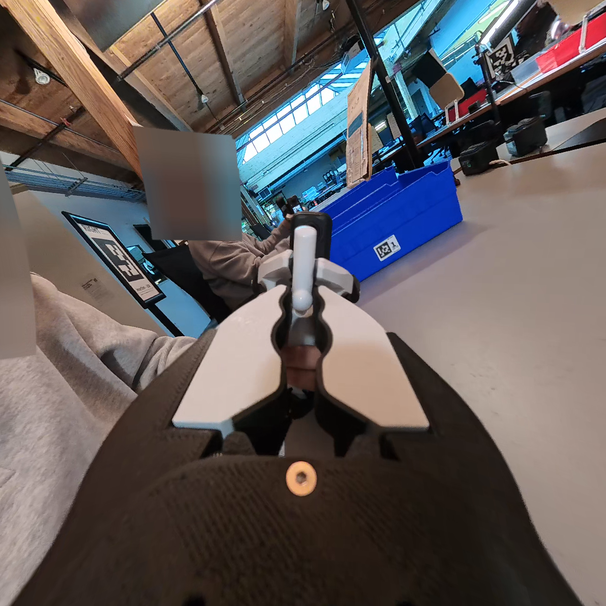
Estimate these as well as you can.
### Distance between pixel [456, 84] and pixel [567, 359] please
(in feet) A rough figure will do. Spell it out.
nine feet

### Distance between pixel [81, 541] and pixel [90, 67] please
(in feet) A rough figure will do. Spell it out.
eight feet

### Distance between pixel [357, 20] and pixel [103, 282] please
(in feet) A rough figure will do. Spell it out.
thirteen feet

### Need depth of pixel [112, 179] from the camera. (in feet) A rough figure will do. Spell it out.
sixteen feet

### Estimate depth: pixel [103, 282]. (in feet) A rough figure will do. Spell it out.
twelve feet

